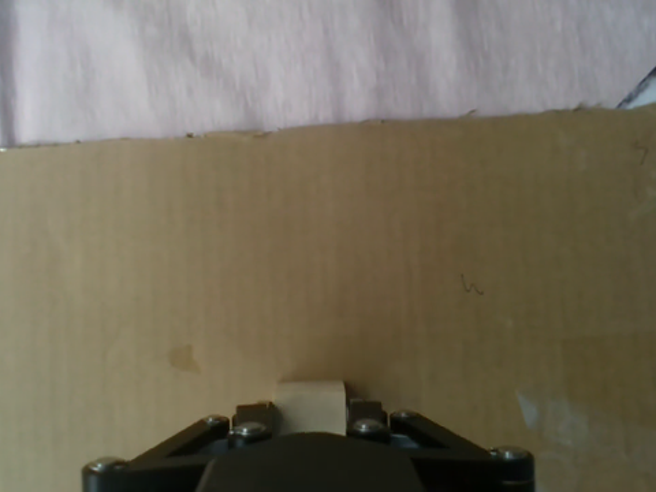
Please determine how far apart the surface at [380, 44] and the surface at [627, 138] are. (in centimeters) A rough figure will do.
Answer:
13 cm
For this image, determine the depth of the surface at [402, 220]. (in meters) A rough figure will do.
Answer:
0.29 m
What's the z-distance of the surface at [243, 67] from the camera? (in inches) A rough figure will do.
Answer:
12 in
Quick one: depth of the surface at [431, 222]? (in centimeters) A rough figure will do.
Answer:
29 cm
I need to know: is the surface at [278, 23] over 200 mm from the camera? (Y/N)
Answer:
Y
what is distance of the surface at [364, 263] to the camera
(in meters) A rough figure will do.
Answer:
0.29 m
